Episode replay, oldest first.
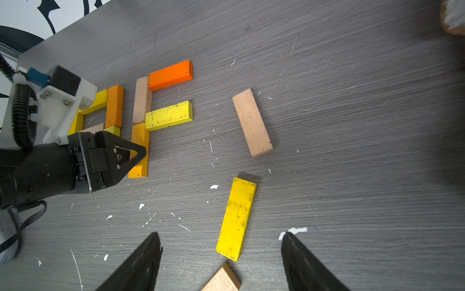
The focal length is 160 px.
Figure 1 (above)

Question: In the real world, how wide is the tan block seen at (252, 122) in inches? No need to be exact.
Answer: 1

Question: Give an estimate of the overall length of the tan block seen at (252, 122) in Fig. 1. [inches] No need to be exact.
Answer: 4

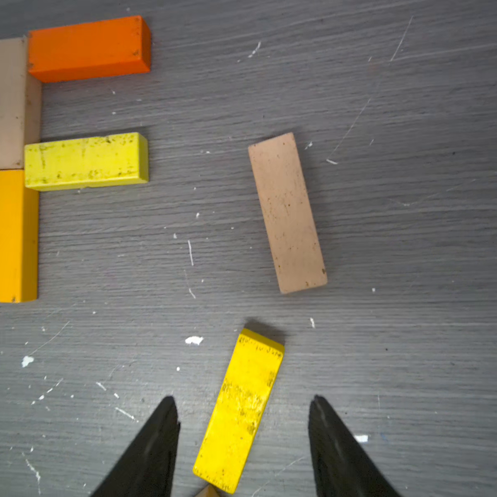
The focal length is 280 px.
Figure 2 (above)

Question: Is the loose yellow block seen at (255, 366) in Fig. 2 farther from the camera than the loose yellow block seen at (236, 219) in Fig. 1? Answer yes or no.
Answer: no

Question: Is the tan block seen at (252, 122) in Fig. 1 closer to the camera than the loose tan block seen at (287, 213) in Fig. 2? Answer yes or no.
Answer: no

